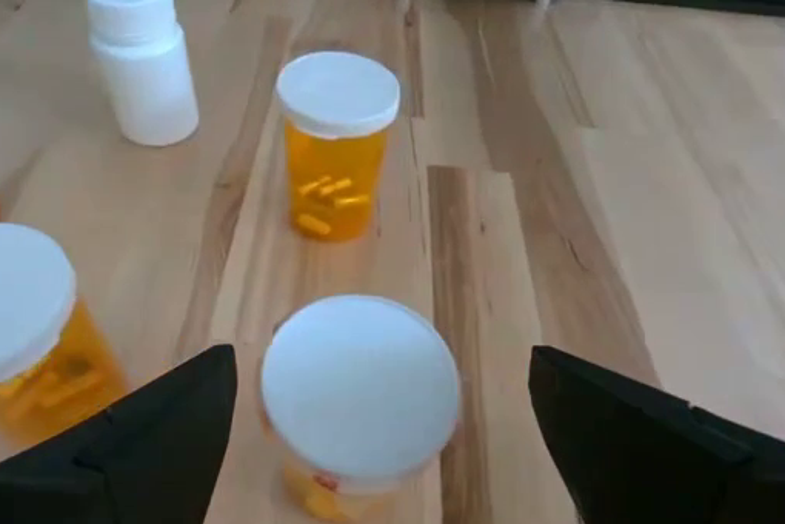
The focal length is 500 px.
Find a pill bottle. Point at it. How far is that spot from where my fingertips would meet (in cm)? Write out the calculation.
Where the fingertips would meet: pixel (391, 365), depth ≈ 10.9 cm
Pill bottle: pixel (336, 85), depth ≈ 18.2 cm
Ahead = object depth - fingertip depth = 18.2 - 10.9 = 7.3 cm
Right of the fingertips ≈ -1.3 cm
Down from the fingertips ≈ -8.9 cm
Distance = sqrt(ahead^2 + right^2 + down^2) = sqrt(7.3^2 + (-1.3)^2 + (-8.9)^2) = 11.6 cm
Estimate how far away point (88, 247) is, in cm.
21.2
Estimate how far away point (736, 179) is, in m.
0.270
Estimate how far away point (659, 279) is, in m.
0.224
